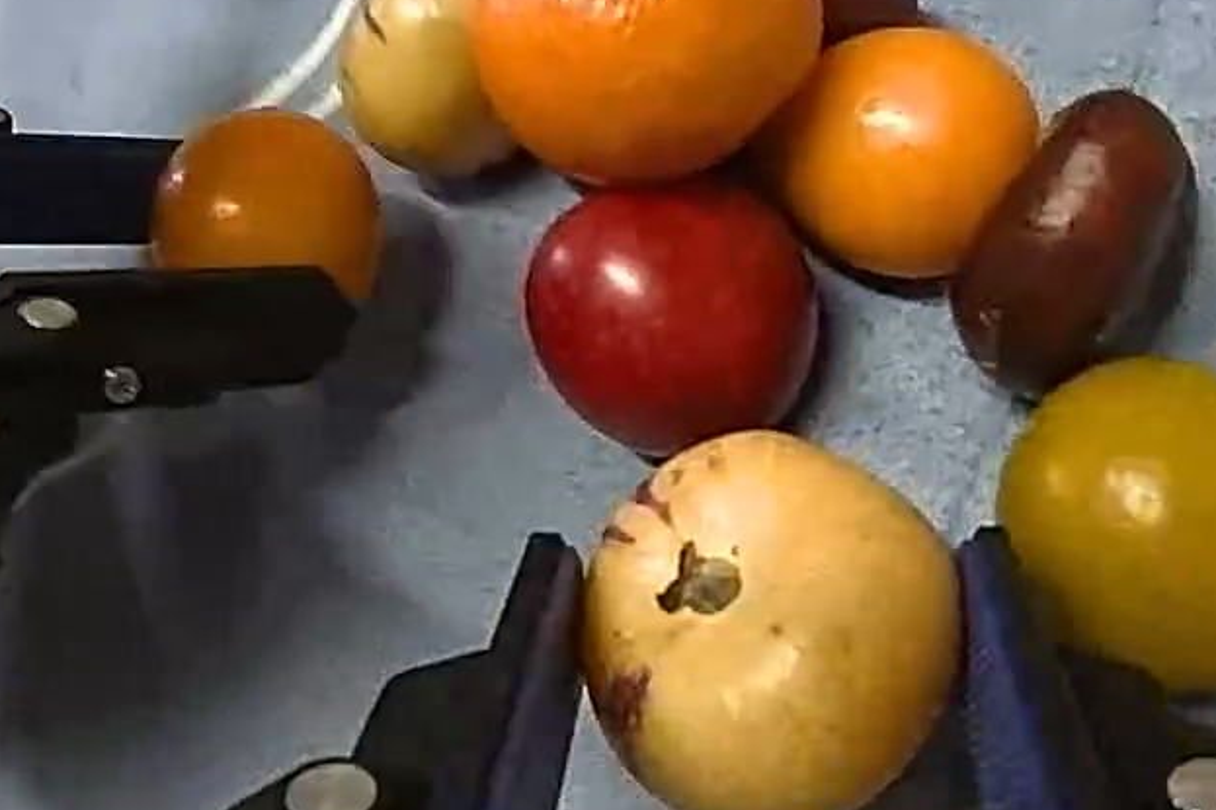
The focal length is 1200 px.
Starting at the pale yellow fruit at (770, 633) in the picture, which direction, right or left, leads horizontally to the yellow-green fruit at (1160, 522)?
right

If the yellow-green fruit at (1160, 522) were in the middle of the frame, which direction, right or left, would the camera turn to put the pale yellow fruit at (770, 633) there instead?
left

